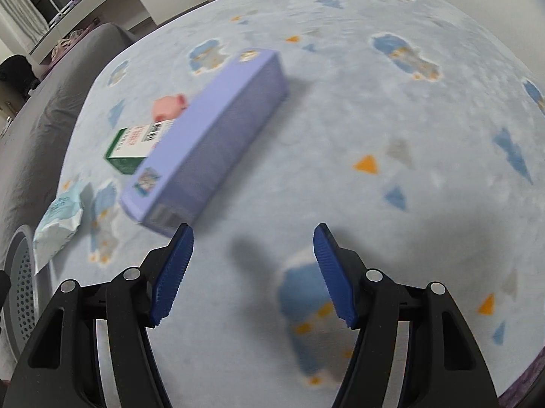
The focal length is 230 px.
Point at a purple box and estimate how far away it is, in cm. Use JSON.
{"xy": [203, 141], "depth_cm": 13.9}
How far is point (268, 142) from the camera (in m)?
0.171
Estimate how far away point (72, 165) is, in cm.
25.7
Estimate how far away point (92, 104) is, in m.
0.328
